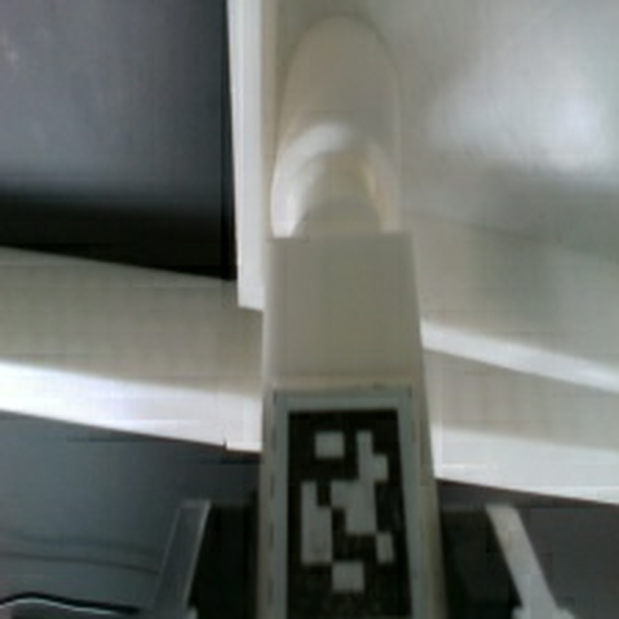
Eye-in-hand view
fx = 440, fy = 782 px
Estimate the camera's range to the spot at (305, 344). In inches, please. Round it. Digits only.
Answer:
3
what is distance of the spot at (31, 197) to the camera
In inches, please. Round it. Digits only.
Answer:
6
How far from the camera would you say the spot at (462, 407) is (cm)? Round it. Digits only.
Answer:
15
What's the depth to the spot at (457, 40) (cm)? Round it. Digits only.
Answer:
12
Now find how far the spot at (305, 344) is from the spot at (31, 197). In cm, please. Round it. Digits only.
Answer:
14
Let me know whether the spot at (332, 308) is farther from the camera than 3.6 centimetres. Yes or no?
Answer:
Yes.
